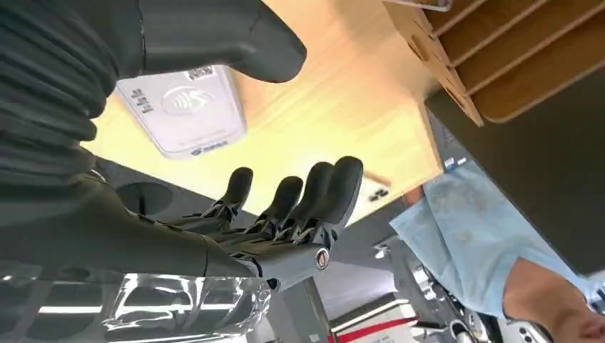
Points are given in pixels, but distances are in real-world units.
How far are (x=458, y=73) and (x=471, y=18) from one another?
0.114 feet

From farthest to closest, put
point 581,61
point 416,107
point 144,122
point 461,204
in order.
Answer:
point 461,204 > point 416,107 > point 144,122 > point 581,61

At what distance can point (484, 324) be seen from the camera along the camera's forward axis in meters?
1.72

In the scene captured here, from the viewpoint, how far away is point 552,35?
188 millimetres

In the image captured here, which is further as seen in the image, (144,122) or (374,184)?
(374,184)

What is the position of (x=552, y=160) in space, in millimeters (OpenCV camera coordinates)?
(221, -12, 270)

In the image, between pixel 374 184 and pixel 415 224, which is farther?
pixel 415 224

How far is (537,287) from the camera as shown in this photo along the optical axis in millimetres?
706

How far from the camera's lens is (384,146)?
476 millimetres

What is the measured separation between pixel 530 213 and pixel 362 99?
203 millimetres

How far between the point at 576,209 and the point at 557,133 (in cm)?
7.7

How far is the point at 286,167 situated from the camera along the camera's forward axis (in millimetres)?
433

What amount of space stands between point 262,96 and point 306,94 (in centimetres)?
4.8

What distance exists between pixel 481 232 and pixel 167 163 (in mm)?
780

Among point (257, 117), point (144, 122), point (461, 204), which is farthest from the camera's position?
point (461, 204)

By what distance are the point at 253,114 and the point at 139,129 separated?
10.9 centimetres

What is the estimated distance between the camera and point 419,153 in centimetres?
53.6

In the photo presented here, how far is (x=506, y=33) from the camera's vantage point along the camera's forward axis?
203 mm

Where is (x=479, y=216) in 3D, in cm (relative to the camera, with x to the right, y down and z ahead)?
(46.5, 11.3, 80.7)

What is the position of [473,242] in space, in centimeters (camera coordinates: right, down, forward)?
(44.2, 17.9, 79.6)

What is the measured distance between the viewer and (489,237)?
78.3 centimetres

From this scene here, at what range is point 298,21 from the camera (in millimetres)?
252
